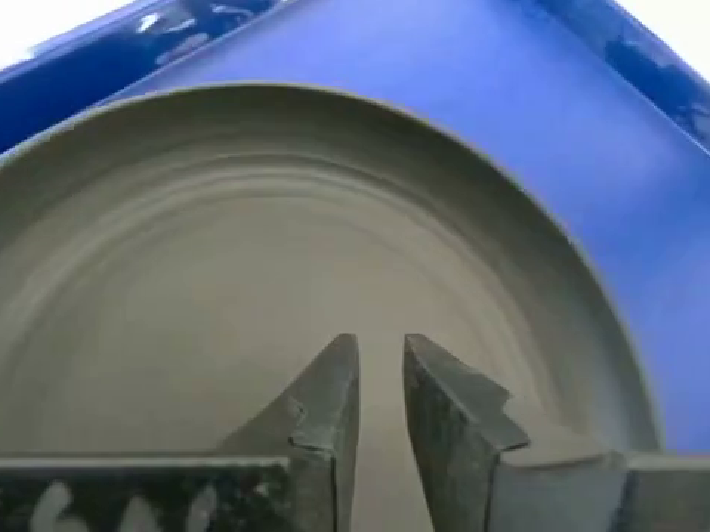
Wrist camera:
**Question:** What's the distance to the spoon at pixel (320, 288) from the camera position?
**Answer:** spoon not found

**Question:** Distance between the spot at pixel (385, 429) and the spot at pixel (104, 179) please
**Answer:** approximately 130 mm

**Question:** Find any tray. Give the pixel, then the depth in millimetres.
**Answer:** (690, 176), 287 mm

